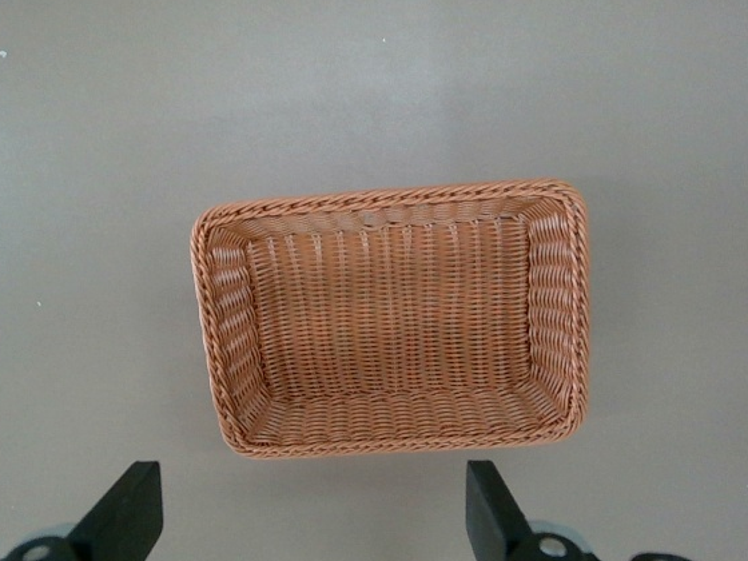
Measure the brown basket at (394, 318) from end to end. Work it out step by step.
True size ~ 32.8 cm
Edge pixels: (204, 334), (587, 308)
Size in the image = sqrt((587 - 204)**2 + (334 - 308)**2) = 384 px
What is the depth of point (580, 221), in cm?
42.4
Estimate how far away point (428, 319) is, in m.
0.51
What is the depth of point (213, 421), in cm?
53.8
